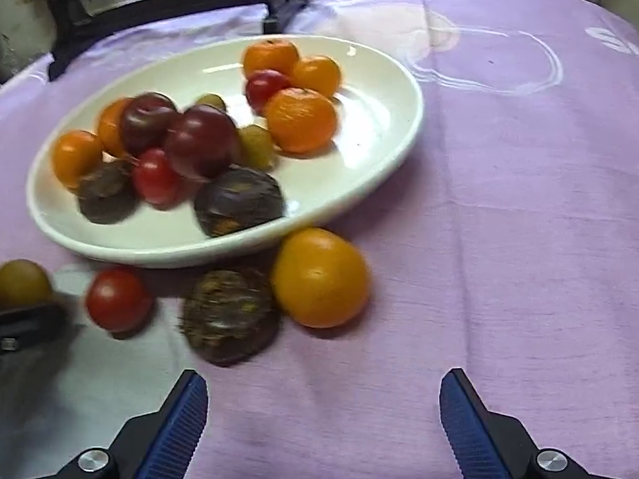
> how far away is the red tomato located at <117, 300> from the camera in this shot
(a) 11.2 in (b) 6.7 in
b
> Check whether the width of the orange located at <320, 278> is under 2 in.
(a) No (b) Yes
b
> Tell me how far into the scene the orange located at <320, 278> sits, measured from the camera.
(a) 11.5 in (b) 6.1 in
b
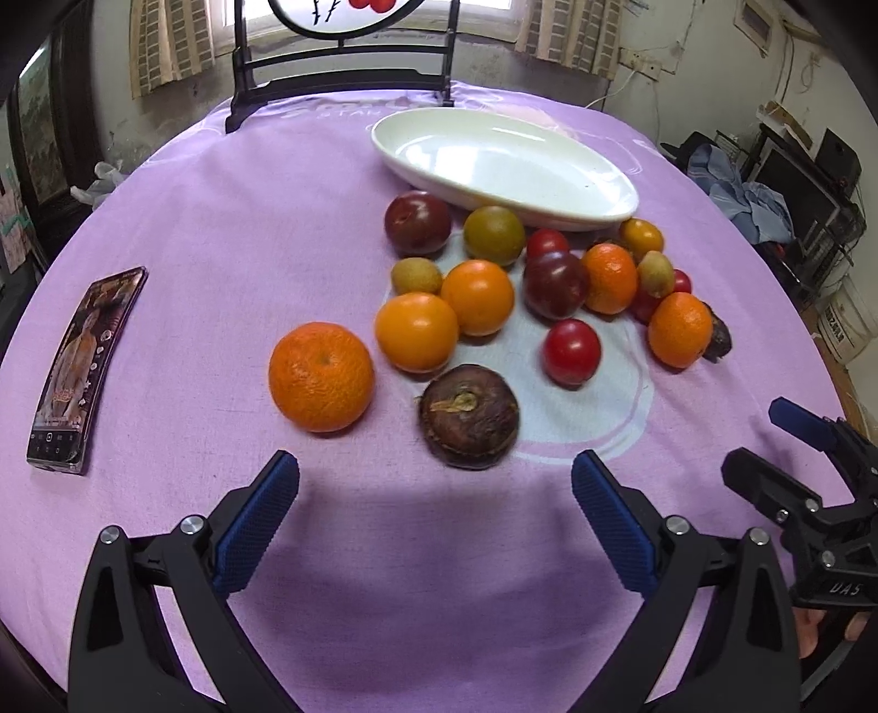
> how far away is the white plate from the camera in this shot
(a) 11.5 in (b) 24.1 in
a
> Check whether the width of the brown wrinkled fruit located at <467, 409> is under 0.7 in.
(a) No (b) Yes
a
> Tell me how far into the scene the brown wrinkled fruit located at <467, 409> sits, measured from the camera.
(a) 7.6 in (b) 3.3 in (c) 5.0 in
c
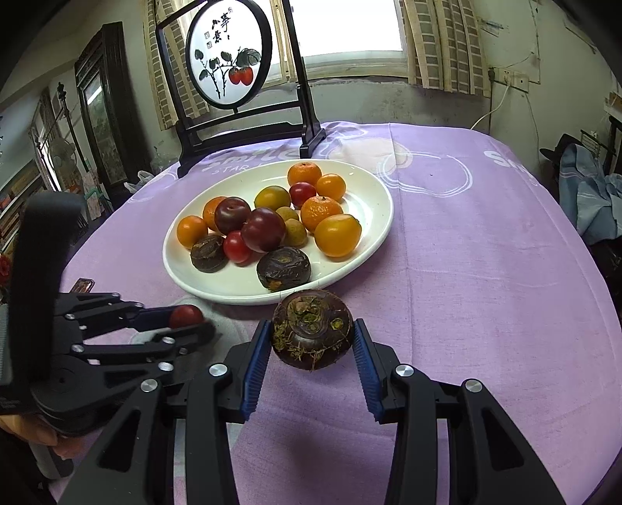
> how far away is the dark brown fruit located at <314, 332> from the camera in this shot
(a) 4.2 in (b) 10.4 in (c) 6.6 in
a
> Check whether the width of the dark brown fruit located at <314, 332> is under 3 in.
(a) No (b) Yes
b
> Tell me how far into the scene the white plate sits, measured from the camera.
(a) 17.8 in (b) 52.1 in (c) 30.4 in (d) 10.4 in
d
